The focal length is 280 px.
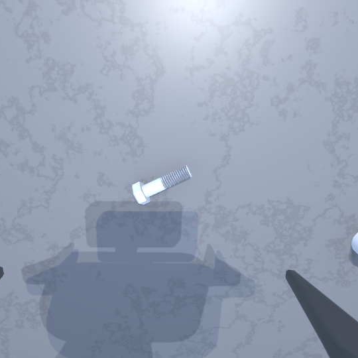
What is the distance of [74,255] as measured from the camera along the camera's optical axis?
0.762 ft

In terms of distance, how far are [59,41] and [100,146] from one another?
0.243 feet

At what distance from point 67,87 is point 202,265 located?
0.576ft

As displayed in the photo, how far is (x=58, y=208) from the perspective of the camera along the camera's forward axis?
219 millimetres

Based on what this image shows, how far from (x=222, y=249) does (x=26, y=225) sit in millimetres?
163

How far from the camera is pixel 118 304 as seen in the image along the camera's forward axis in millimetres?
248

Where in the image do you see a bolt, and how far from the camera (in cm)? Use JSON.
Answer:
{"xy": [158, 185], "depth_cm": 20.2}

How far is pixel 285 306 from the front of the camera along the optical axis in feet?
0.83

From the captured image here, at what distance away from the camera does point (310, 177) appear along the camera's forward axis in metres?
0.22

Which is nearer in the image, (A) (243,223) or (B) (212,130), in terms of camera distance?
(B) (212,130)

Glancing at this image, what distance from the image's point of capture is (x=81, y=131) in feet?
0.66

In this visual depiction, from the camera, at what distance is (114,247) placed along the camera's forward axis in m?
0.23

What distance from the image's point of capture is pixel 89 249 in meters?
0.23

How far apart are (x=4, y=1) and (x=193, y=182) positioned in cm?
17.5

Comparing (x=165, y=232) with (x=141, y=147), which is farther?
(x=165, y=232)

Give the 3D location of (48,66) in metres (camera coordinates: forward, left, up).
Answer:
(0.188, 0.089, 0.077)

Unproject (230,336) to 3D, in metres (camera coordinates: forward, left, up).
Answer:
(0.261, -0.049, -0.149)
